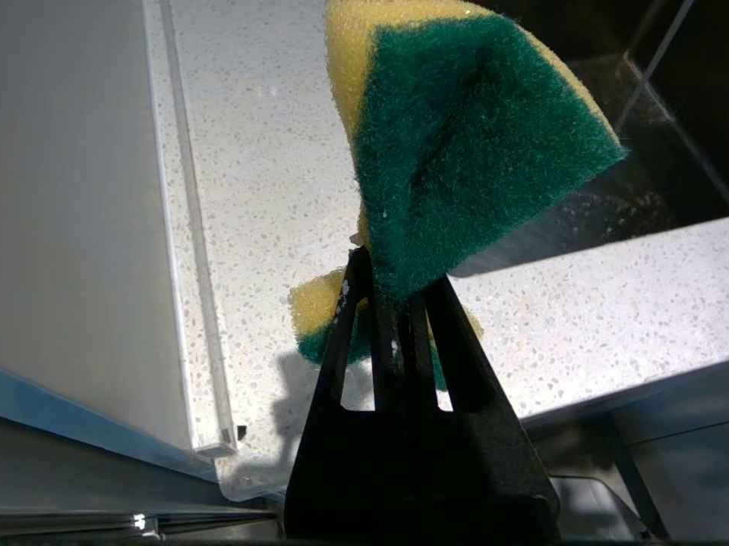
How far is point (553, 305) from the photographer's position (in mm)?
335

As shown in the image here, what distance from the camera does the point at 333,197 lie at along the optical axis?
14.64 inches

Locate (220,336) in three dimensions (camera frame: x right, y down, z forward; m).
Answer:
(-0.093, 0.041, 0.314)

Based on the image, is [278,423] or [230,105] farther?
[230,105]

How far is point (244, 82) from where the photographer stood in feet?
1.36

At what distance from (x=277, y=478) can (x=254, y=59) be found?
1.122 ft

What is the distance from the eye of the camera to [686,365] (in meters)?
0.32

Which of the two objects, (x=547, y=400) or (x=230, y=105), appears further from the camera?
(x=230, y=105)

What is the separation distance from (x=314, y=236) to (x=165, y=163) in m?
0.12

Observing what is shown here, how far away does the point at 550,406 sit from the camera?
305 mm

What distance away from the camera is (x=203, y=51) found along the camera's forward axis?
0.42 meters

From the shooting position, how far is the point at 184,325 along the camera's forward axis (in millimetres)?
303

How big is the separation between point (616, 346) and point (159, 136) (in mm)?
349

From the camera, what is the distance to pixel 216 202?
0.36 m

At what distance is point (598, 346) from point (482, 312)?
7.8cm

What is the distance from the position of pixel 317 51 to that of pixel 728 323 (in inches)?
15.09

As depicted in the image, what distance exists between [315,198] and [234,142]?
82mm

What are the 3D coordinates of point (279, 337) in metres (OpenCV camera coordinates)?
(-0.055, 0.042, 0.318)

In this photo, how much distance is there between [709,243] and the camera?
366 millimetres

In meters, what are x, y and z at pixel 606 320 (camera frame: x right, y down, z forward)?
(0.162, 0.032, 0.333)
